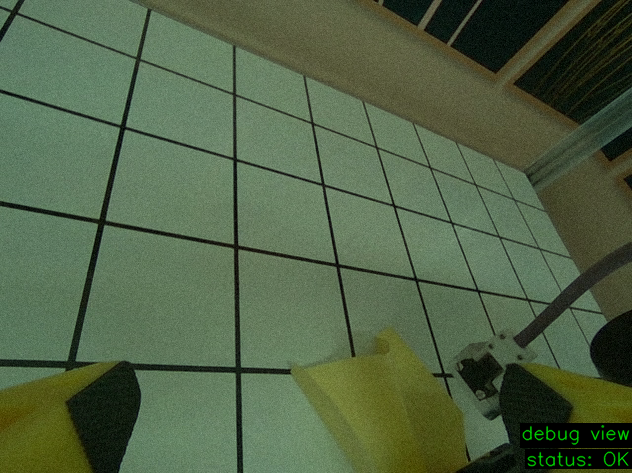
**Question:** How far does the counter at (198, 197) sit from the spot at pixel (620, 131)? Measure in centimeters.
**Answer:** 77.0 cm

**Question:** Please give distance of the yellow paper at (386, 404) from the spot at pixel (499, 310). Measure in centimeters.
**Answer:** 23.0 cm

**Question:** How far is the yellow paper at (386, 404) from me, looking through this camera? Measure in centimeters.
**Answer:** 30.6 cm

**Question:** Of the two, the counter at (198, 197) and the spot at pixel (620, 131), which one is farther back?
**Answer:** the spot at pixel (620, 131)

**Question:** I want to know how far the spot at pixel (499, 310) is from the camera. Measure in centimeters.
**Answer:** 46.1 cm

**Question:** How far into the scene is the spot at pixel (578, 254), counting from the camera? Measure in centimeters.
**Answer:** 72.0 cm

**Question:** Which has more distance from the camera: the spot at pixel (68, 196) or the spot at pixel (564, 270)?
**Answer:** the spot at pixel (564, 270)

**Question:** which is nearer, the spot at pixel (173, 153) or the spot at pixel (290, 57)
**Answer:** the spot at pixel (173, 153)

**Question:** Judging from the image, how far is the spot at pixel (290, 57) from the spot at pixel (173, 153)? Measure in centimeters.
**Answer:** 27.8 cm

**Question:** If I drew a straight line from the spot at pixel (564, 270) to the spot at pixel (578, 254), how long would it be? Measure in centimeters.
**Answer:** 14.4 cm

